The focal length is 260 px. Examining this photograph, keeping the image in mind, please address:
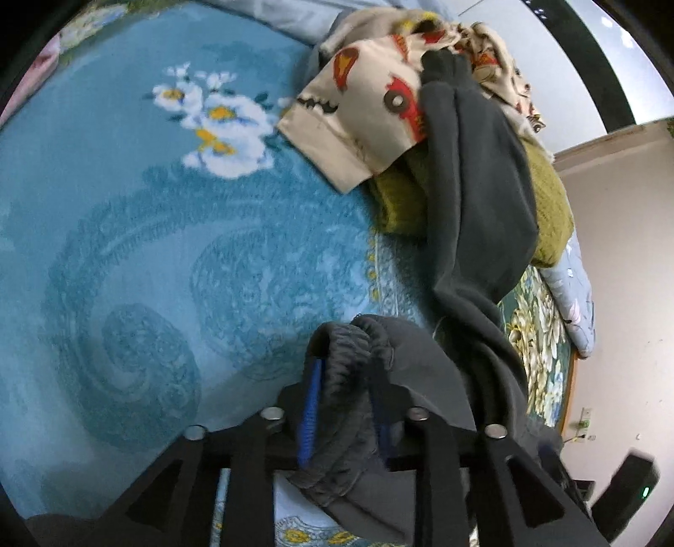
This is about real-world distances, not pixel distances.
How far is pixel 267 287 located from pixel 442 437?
6.08 inches

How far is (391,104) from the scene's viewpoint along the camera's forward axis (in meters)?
0.170

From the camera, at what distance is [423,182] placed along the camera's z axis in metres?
0.214

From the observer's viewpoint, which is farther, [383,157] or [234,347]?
[383,157]

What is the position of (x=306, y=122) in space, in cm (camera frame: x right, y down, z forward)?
(-3.1, -16.0, 19.7)

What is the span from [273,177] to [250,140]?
0.151 feet

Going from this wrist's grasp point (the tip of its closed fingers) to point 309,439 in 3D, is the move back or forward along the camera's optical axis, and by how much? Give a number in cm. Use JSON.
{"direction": "back", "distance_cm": 6.1}

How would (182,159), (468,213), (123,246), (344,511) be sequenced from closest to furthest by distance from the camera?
(344,511), (123,246), (182,159), (468,213)

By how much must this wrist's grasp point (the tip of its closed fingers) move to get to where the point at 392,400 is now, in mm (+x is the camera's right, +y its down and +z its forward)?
(18, 2, -46)

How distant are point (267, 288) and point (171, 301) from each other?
2.80 inches

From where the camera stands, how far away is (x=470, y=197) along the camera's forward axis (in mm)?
194

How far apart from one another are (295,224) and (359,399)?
144 mm

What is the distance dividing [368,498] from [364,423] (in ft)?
0.163

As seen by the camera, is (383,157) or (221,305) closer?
(221,305)

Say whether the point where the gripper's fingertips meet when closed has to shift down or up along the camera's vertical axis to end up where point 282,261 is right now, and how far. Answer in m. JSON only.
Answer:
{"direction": "up", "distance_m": 0.061}

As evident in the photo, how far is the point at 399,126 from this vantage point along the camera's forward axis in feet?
0.583

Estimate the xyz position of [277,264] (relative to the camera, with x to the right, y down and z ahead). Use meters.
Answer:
(-0.048, -0.025, 0.191)

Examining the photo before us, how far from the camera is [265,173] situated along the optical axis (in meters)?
0.195

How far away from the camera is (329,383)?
4.71 inches

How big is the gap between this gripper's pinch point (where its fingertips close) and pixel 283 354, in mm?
68

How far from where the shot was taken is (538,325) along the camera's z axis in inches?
17.47

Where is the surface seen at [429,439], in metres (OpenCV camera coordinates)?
(0.025, 0.041, 0.063)

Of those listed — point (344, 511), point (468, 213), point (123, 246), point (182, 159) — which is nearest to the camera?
point (344, 511)

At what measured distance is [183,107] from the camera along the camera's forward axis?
158 millimetres

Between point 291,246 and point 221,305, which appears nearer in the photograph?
point 221,305

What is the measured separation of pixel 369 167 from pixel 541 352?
545 millimetres

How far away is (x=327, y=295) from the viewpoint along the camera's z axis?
0.207 m
